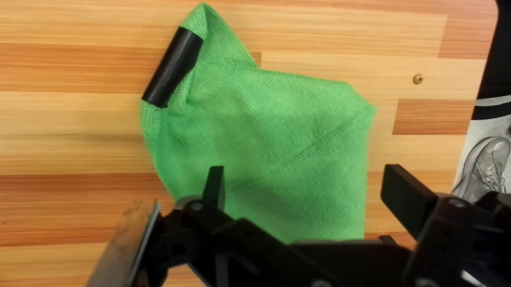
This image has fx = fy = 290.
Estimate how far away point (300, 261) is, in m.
0.076
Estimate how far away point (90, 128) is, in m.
0.207
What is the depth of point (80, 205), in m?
0.224
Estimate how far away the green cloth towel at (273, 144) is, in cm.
20.3
